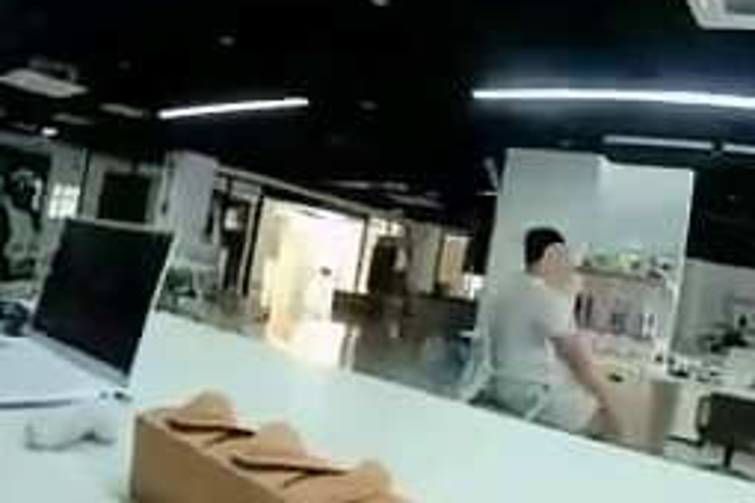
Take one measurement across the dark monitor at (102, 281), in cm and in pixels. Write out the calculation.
True size ≈ 21.4 cm
Opposite edges: (79, 350), (122, 226)
Apparent size = √((122 − 79)² + (350 − 226)²) = 131 px
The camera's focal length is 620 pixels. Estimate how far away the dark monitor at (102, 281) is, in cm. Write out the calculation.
Distance from the camera = focal length × true size / apparent size = 620 × 21.4 / 131 = 101.3 cm
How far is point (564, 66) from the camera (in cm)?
369.4
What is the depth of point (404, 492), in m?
0.710
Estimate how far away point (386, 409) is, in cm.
114.4
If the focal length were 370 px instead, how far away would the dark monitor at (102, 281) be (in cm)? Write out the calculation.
Distance from the camera = focal length × true size / apparent size = 370 × 21.4 / 131 = 60.4 cm
